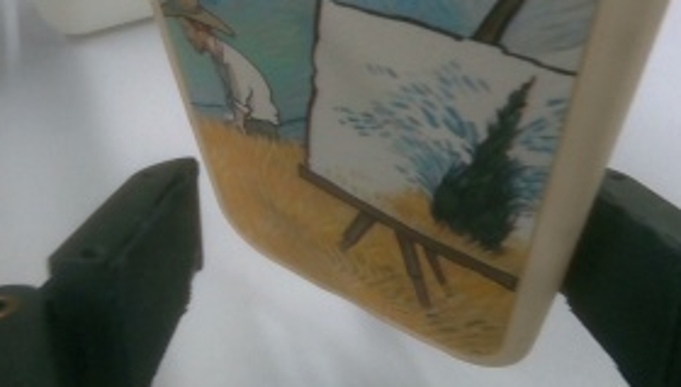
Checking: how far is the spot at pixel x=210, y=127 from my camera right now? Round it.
9 cm
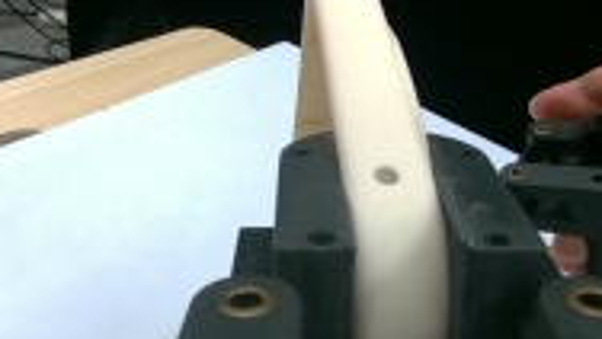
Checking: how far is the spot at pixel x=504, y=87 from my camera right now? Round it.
109 cm
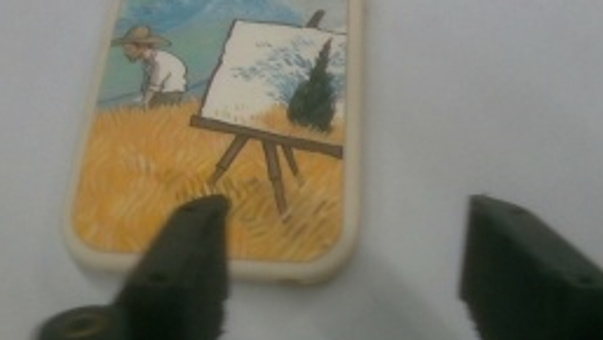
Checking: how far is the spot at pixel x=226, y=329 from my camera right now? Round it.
14 cm
